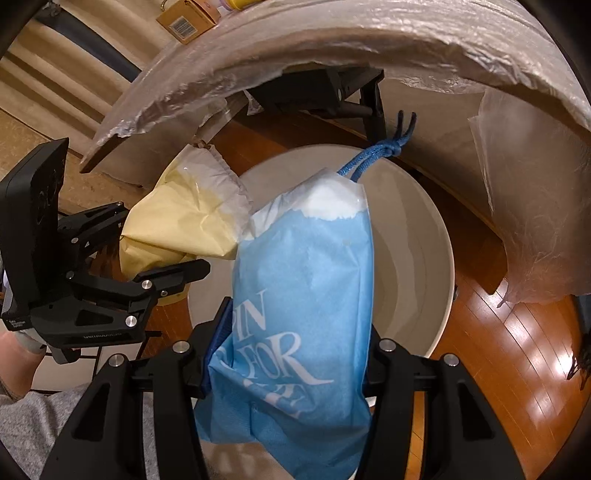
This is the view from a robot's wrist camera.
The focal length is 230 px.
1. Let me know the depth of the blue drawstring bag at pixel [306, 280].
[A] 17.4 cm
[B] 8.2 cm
[B] 8.2 cm
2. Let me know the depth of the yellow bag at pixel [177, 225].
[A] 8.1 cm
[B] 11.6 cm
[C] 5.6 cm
[B] 11.6 cm
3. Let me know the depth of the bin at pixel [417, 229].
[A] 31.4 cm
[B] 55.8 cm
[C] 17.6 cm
[C] 17.6 cm
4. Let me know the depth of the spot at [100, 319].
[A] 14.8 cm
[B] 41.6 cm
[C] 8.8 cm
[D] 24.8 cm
[C] 8.8 cm
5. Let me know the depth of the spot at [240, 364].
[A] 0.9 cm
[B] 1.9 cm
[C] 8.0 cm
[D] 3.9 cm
[C] 8.0 cm
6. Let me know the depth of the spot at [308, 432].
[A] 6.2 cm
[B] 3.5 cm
[A] 6.2 cm
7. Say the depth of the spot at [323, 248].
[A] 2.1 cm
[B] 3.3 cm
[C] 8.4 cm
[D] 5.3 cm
[C] 8.4 cm
